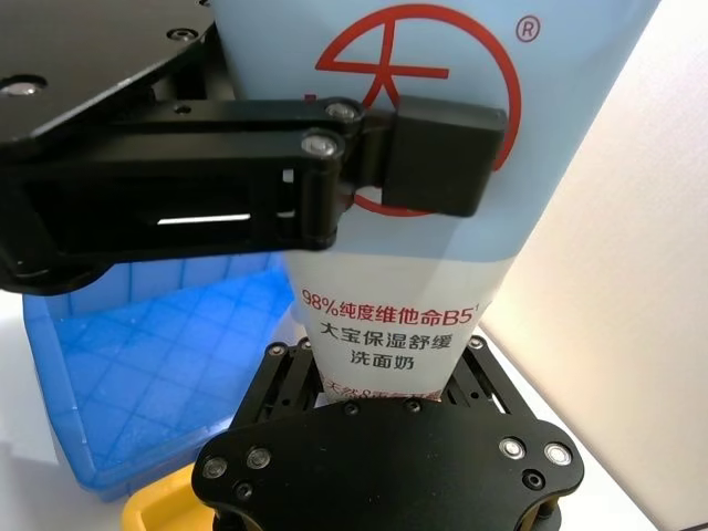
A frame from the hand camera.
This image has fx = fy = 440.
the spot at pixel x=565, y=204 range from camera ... 17.9 in
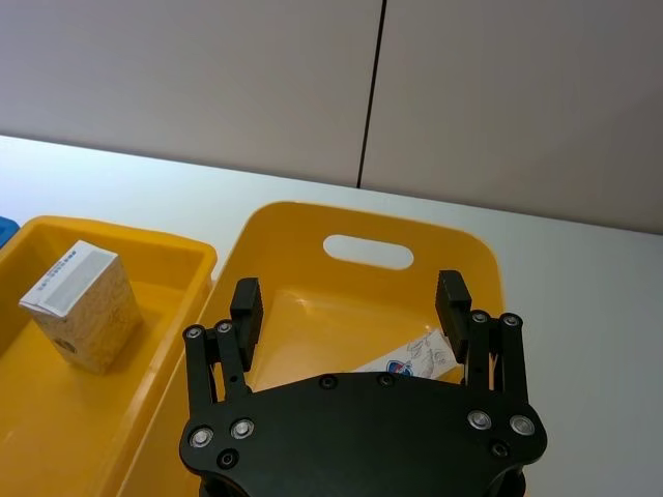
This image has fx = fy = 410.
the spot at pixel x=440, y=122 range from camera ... 17.4 in
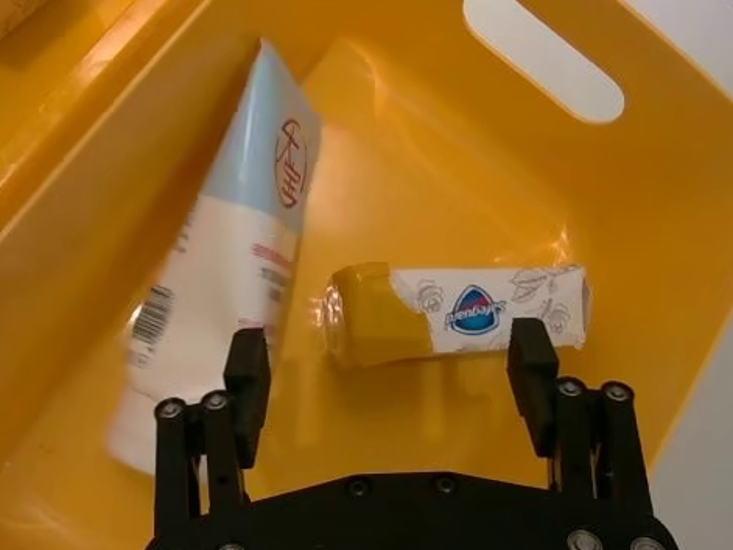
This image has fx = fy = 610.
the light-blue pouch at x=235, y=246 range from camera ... 8.7 in
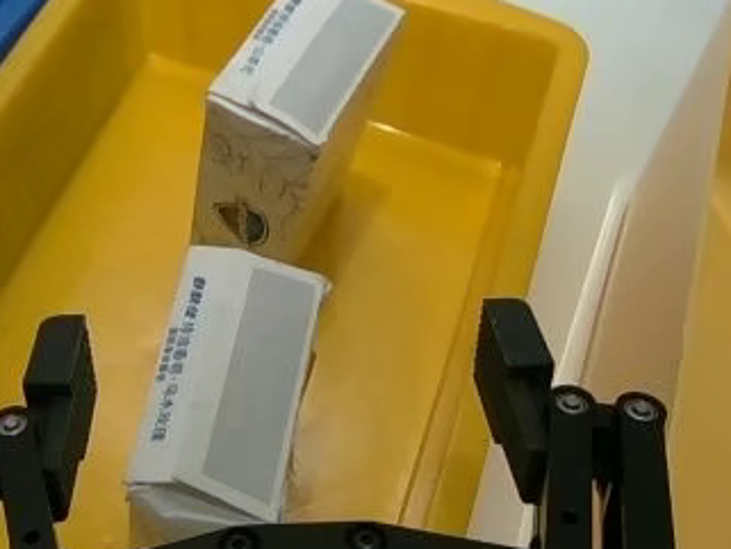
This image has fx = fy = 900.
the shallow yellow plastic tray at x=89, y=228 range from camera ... 13.0 in
